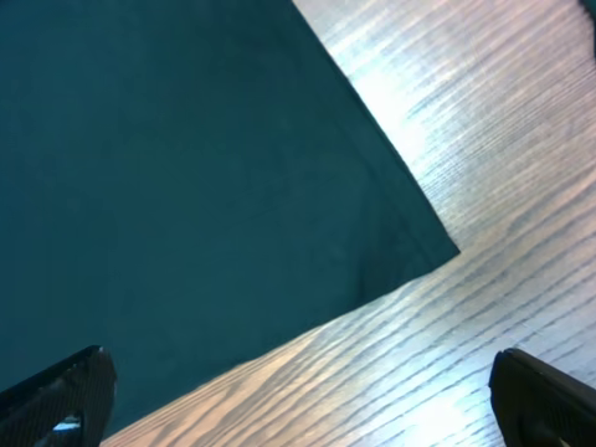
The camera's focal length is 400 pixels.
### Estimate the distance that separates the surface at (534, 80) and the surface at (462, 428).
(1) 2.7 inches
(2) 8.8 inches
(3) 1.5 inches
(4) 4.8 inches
2

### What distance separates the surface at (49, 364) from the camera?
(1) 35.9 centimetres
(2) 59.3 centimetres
1

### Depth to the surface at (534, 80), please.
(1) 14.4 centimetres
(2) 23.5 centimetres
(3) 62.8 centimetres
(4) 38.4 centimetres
2

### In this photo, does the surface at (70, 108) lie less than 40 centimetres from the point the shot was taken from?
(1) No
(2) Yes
2

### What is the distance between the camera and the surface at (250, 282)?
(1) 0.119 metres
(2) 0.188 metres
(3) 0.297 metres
3

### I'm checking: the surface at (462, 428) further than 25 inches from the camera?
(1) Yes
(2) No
2

